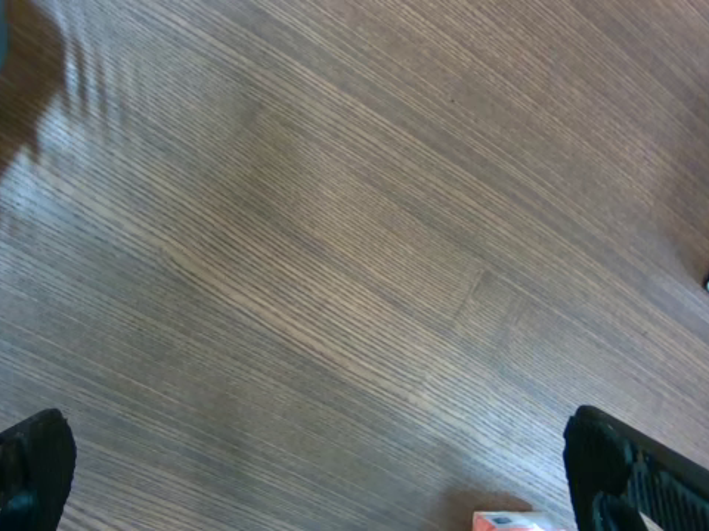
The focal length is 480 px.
depth from camera for the surface at (67, 388)
1: 22 centimetres
2: 49 centimetres
Answer: 1
Is the surface at (290, 173) more remote from the camera than the surface at (631, 424)?
1: No
2: Yes
Answer: 1
What depth would a depth sensor at the camera report for the surface at (108, 310)?
1: 23 centimetres
2: 36 centimetres
Answer: 1
What depth does the camera see the surface at (222, 254) at?
1: 25 centimetres
2: 38 centimetres
Answer: 1
please estimate depth for the surface at (191, 375)
1: 50 centimetres
2: 24 centimetres
3: 35 centimetres
Answer: 2
Need depth of the surface at (346, 366) from the camera.
1: 27 centimetres
2: 52 centimetres
Answer: 1
